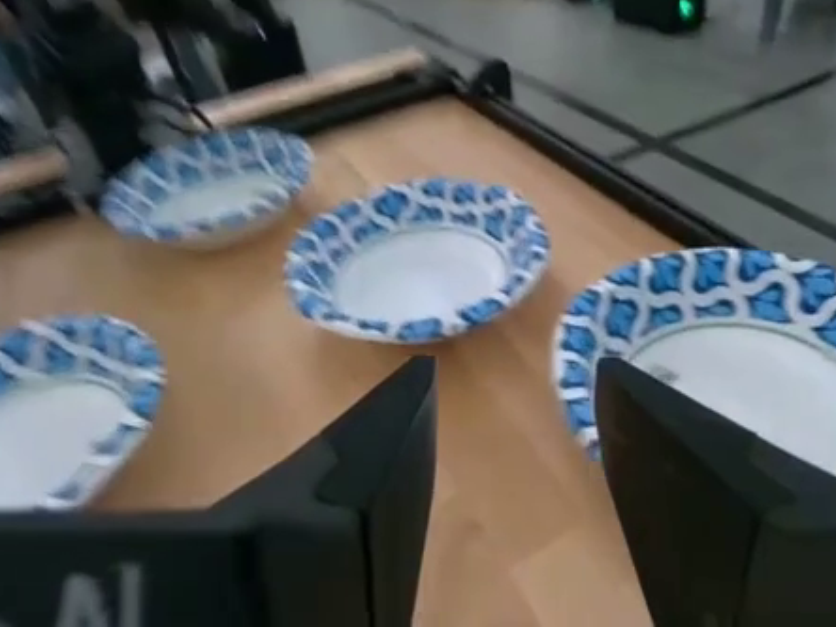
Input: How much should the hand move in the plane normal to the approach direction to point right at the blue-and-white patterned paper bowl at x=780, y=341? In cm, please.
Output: Right: 17.1 cm; down: 9.9 cm
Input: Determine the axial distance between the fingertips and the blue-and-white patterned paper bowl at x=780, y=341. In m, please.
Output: About 0.223 m
